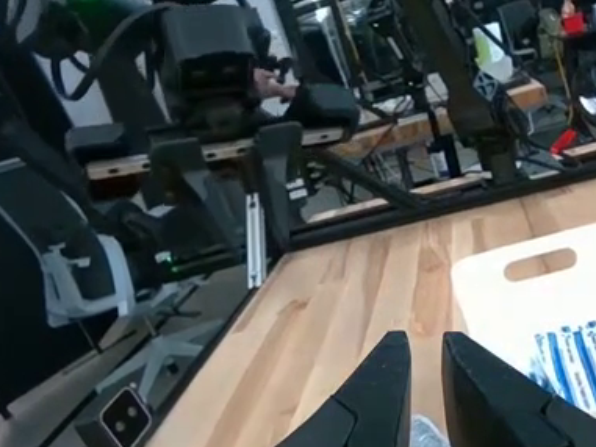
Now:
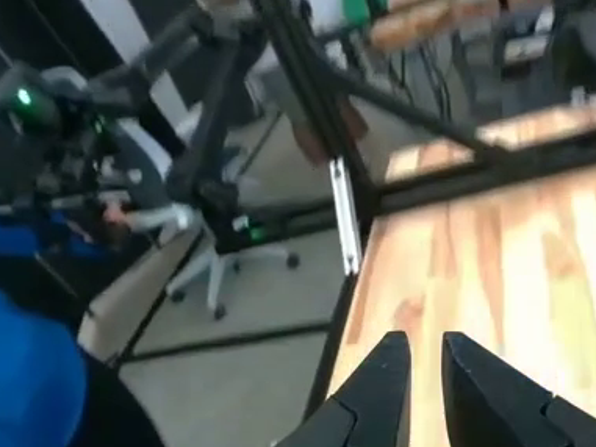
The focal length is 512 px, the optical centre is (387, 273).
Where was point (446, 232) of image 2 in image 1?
[344, 255]
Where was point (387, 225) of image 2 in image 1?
[294, 257]
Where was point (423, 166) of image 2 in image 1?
[337, 215]
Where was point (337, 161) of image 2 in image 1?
[253, 196]
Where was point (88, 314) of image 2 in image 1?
[2, 417]
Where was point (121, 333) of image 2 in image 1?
[37, 433]
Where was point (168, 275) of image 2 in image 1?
[103, 374]
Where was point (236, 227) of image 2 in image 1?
[158, 259]
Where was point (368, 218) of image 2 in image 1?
[278, 252]
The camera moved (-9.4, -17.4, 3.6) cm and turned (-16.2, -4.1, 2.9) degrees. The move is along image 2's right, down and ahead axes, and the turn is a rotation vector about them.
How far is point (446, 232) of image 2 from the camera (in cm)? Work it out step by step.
Match in image 1: (344, 255)
Lens distortion: small
Corrected for the turn = (344, 255) rotated by (16.2, 4.1, -2.9) degrees = (375, 106)
Disparity in y = 106 - 232 = -126 px
Pixels from centre = 106 - 273 = -167 px
Depth = (focal length × move down - pixels from centre × move ahead) / disparity = (512 × (-17.4) - (-167) × 3.6) / (-126) = (-8908.8 - (-601.2)) / (-126) = -8307.6 / (-126) = 65.9 cm
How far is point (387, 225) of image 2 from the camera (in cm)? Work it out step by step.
Match in image 1: (294, 257)
Lens distortion: small
Corrected for the turn = (294, 257) rotated by (16.2, 4.1, -2.9) degrees = (324, 112)
Disparity in y = 112 - 225 = -113 px
Pixels from centre = 112 - 273 = -161 px
Depth = (focal length × move down - pixels from centre × move ahead) / disparity = (512 × (-17.4) - (-161) × 3.6) / (-113) = (-8908.8 - (-579.6)) / (-113) = -8329.2 / (-113) = 73.7 cm
